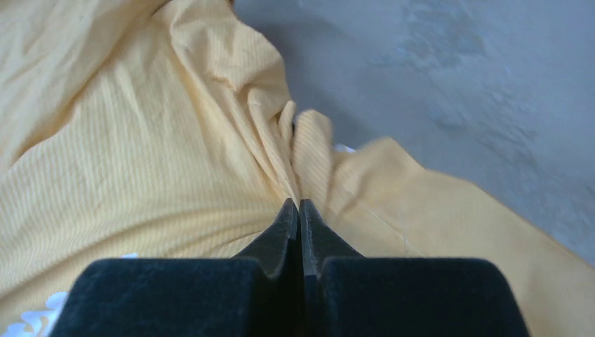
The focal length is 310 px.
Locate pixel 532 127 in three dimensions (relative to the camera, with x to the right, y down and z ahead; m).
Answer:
(0.234, -0.047, 0.308)

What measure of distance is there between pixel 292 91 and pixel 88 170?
0.235 metres

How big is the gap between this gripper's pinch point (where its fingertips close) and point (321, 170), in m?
0.023

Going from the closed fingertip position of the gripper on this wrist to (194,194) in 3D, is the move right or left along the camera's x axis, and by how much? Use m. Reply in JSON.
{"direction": "left", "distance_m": 0.056}

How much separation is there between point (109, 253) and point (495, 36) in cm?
38.8

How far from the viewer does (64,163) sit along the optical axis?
16.9 centimetres

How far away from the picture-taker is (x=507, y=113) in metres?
0.312

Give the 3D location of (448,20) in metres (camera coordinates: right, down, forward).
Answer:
(0.155, -0.164, 0.323)

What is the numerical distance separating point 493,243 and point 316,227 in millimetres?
108

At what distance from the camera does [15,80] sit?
18.2 centimetres

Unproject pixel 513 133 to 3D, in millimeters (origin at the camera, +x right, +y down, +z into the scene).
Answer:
(217, -42, 311)

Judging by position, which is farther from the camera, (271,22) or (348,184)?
(271,22)

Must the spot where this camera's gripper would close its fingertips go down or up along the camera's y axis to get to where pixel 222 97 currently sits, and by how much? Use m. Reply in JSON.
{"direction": "up", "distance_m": 0.058}

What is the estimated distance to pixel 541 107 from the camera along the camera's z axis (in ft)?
1.005

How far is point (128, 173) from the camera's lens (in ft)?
0.545

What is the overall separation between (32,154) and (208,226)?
111mm

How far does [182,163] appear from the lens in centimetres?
16.4

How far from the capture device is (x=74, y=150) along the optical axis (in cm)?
17.0

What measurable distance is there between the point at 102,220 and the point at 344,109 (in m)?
0.258

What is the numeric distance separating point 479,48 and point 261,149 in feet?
0.937

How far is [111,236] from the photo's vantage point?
161 mm

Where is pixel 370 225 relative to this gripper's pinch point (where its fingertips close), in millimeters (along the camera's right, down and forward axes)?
(37, 12, 11)

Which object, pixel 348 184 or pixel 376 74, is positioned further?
pixel 376 74

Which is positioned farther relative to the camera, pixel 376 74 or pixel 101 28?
pixel 376 74

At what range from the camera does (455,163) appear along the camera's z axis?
1.057 ft
